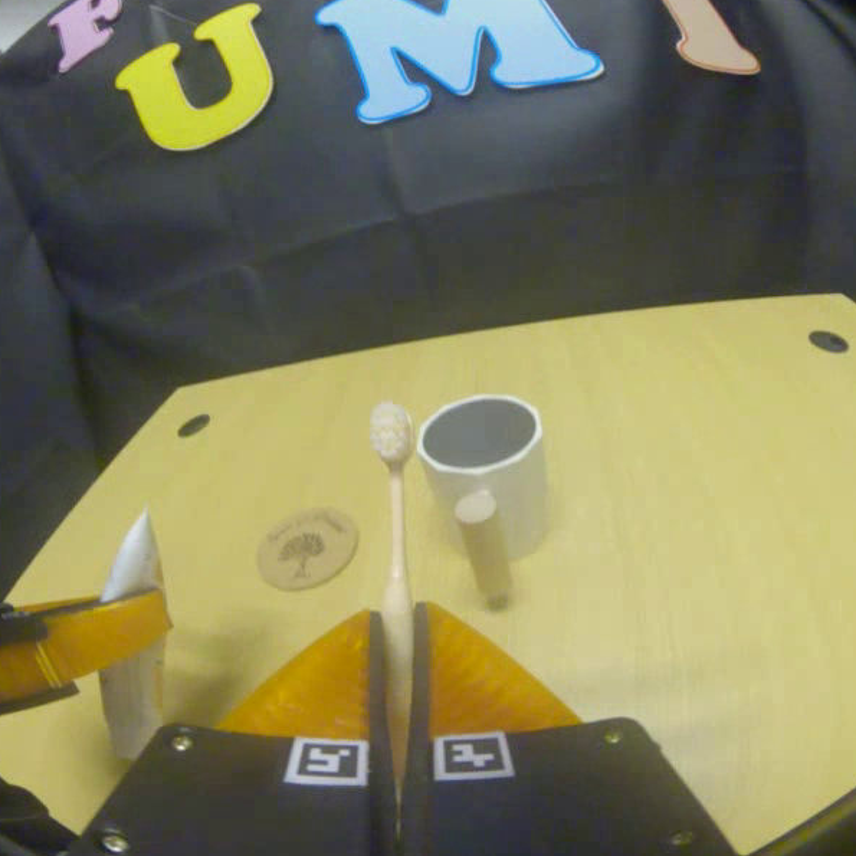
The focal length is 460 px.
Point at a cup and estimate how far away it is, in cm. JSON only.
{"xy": [479, 435], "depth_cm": 31.5}
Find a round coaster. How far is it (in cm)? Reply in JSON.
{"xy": [307, 550], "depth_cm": 35.2}
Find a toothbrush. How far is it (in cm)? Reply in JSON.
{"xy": [389, 425], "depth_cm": 17.0}
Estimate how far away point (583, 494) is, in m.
0.326
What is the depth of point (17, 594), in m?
0.404
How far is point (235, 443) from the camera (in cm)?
55.2
